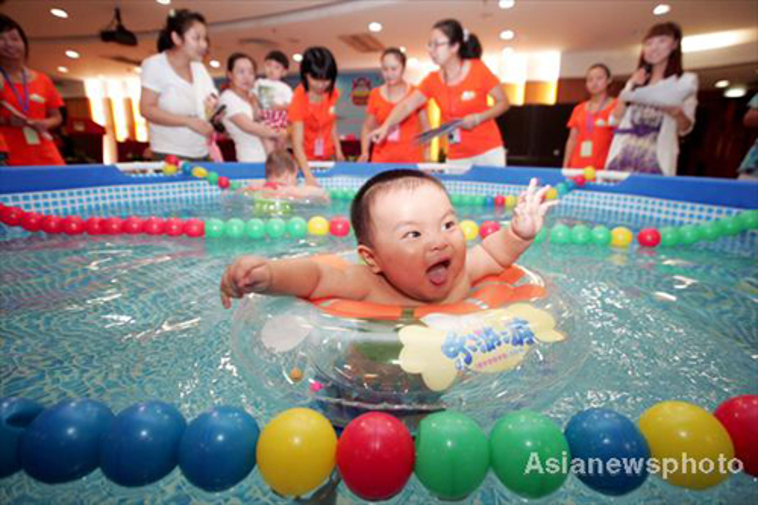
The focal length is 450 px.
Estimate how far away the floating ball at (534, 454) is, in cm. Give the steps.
Edge pixels: (528, 410), (528, 498)
Physical span: about 19.7 cm
Span in pixels = 498 - 410 = 88 px
Depth = focal length * physical span / span in pixels = 450 * 19.7 / 88 = 100.7 cm
